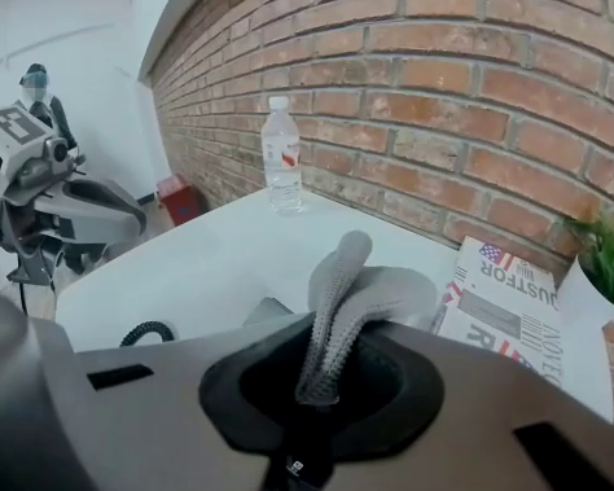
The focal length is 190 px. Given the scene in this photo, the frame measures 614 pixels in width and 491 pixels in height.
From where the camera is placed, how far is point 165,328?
0.695ft

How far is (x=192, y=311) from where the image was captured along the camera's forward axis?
0.805 feet

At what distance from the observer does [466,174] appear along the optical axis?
0.745ft

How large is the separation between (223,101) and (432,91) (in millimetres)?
694

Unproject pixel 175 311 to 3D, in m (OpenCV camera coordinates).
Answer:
(-0.180, 0.094, 0.244)

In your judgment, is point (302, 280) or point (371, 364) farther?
point (302, 280)

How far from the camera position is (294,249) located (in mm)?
334

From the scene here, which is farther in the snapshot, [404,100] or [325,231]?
[325,231]

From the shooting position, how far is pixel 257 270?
30.1cm

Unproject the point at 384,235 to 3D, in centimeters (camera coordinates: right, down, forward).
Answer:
(14.4, -1.7, 34.8)

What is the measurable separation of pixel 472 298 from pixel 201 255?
0.407 metres

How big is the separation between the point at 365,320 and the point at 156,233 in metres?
2.072

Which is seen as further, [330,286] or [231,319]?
[231,319]

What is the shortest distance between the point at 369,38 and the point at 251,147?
0.475 m

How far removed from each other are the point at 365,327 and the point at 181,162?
1.840 meters

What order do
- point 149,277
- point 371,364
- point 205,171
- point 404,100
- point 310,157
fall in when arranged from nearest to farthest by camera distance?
1. point 371,364
2. point 404,100
3. point 149,277
4. point 310,157
5. point 205,171

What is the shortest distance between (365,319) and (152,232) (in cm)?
212.6

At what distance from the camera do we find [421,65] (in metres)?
0.184

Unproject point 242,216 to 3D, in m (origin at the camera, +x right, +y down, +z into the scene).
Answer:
(-0.140, -0.060, 0.416)

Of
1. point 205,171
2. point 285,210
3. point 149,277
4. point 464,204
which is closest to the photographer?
point 464,204

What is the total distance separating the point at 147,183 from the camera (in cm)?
197.5

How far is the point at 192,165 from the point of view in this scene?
3.897ft

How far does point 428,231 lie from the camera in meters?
0.324
